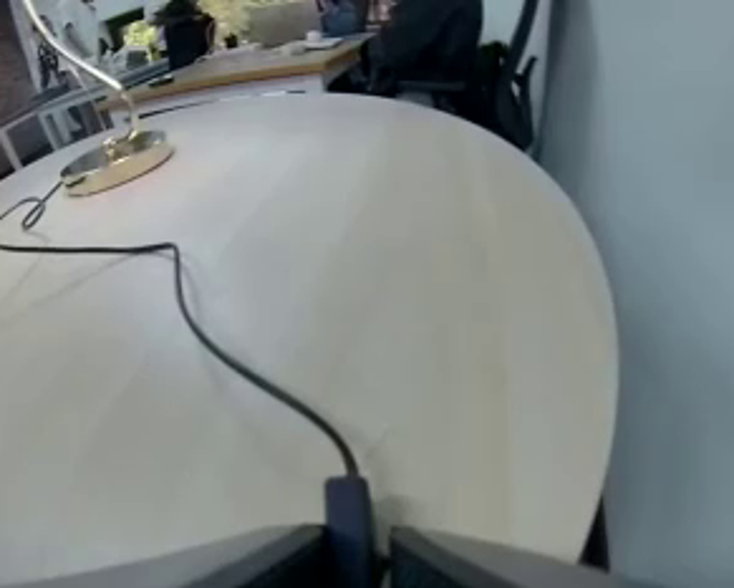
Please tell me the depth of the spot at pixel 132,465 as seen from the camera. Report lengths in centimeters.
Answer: I'd say 13.9 cm.
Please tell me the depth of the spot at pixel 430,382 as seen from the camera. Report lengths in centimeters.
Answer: I'd say 16.5 cm.
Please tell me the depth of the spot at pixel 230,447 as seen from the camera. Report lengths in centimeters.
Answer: I'd say 14.5 cm.
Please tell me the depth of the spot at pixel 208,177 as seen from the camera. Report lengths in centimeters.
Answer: I'd say 38.6 cm.
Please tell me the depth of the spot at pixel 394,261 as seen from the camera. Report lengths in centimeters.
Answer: I'd say 23.8 cm.
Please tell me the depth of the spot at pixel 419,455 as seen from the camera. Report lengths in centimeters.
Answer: I'd say 13.8 cm.
